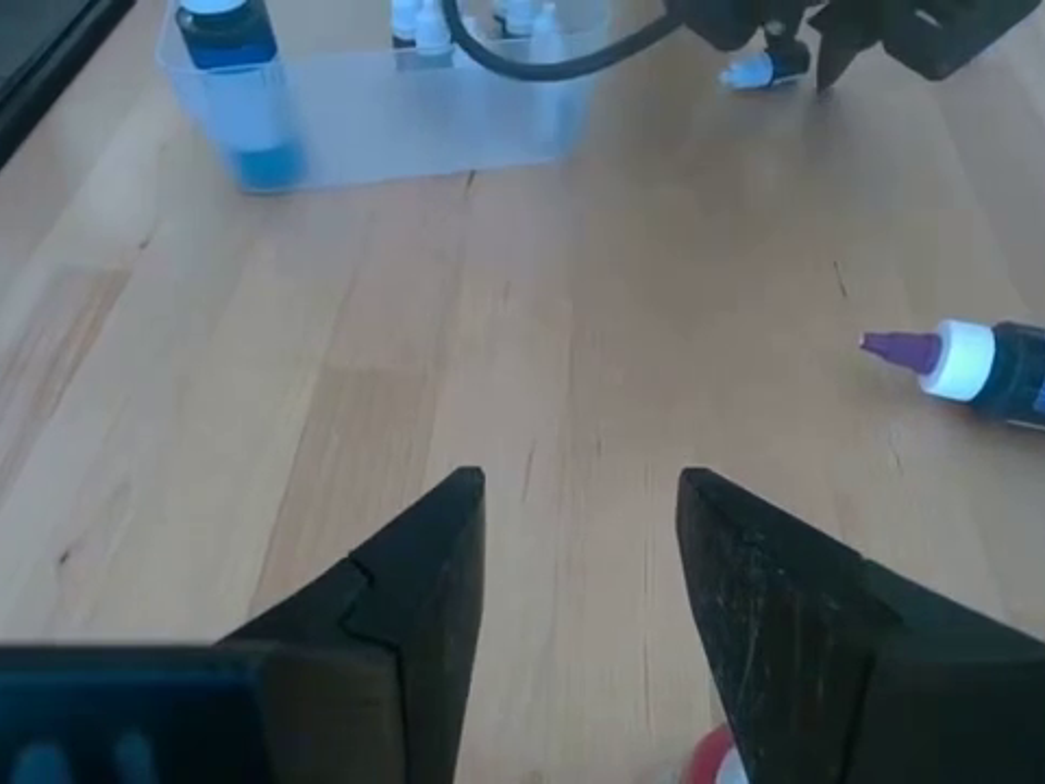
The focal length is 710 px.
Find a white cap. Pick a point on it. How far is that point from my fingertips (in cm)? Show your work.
Where the fingertips would meet: pixel (586, 509), depth: about 10.9 cm
White cap: pixel (952, 382), depth: about 24.4 cm
Ahead = object depth - fingertip depth = 24.4 - 10.9 = 13.5 cm
Right of the fingertips: about 14.1 cm
Down from the fingertips: about -2.1 cm
Total distance = sqrt(ahead^2 + right^2 + down^2) = sqrt(13.5^2 + 14.1^2 + (-2.1)^2) = 19.6 cm
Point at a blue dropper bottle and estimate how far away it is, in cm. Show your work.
Location: (247, 46)
Opposite edges: (212, 101), (282, 77)
Size in the image = sqrt((282 - 212)^2 + (101 - 77)^2) = 74 px
True size: about 3.1 cm
Depth = focal length * true size / size in the image = 710 * 3.1 / 74 = 29.7 cm
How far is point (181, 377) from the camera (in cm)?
26.9
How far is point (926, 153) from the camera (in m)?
0.35
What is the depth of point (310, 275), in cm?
29.9
